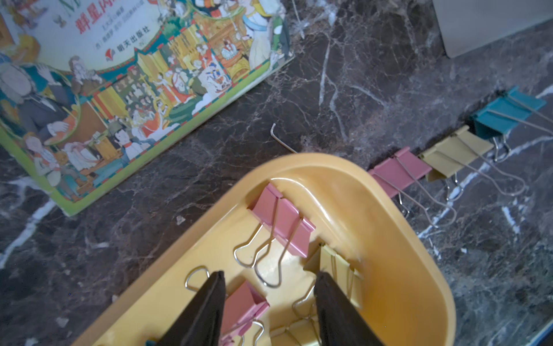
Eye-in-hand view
Suppose the gripper extends 19cm forward. Do the fingertips end up beyond the point level with the pink binder clip @ (404,168)? (Y/N) -> Y
Horizontally in the image, is the teal binder clip @ (488,120) on the left or the right of the pink binder clip @ (404,168)? -> right
